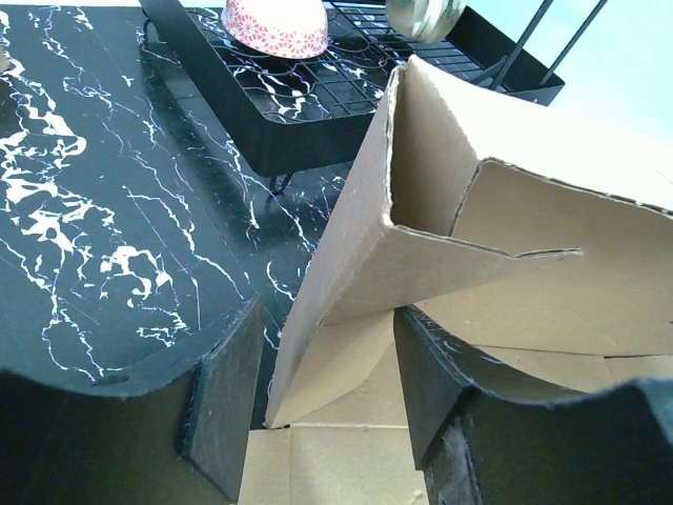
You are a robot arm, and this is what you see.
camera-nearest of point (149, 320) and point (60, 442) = Point (60, 442).
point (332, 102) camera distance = 440 millimetres.
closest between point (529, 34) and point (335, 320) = Point (335, 320).
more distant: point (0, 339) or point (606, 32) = Point (606, 32).
